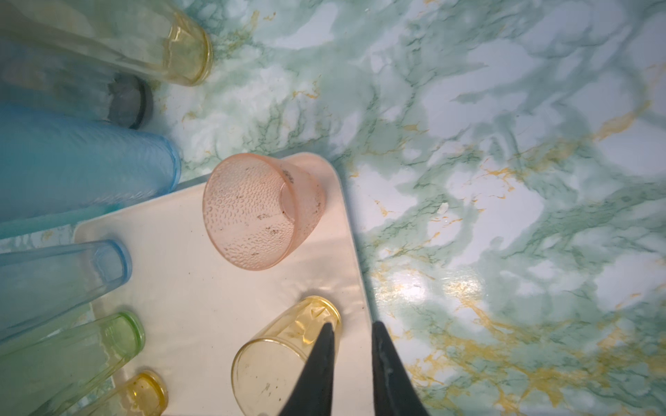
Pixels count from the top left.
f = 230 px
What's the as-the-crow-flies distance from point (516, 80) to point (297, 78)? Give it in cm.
18.3cm
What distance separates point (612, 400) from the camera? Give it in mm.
184mm
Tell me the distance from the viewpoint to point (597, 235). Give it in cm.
17.5cm
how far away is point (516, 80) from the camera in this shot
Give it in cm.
17.8cm
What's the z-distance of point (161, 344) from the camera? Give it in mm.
302mm
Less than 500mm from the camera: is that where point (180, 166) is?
yes
